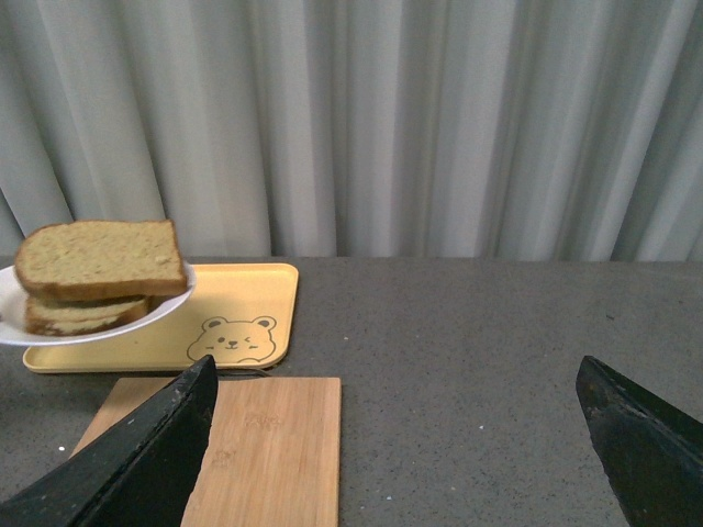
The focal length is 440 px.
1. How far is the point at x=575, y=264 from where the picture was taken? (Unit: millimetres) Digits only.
711
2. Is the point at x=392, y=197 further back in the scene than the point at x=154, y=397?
yes
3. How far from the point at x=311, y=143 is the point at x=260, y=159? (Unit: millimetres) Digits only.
88
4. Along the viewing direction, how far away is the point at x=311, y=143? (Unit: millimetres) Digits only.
640
